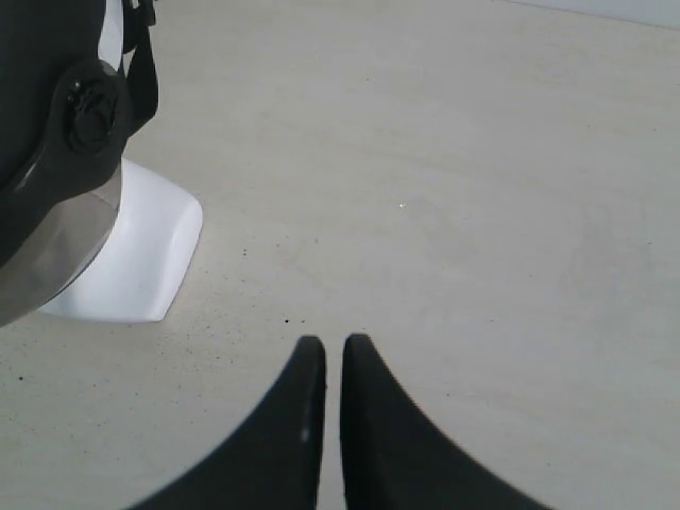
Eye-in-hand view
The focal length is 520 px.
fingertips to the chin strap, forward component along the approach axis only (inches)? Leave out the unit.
7.6
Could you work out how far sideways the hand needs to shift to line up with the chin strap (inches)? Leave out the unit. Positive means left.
4.0
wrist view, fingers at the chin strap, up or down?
up
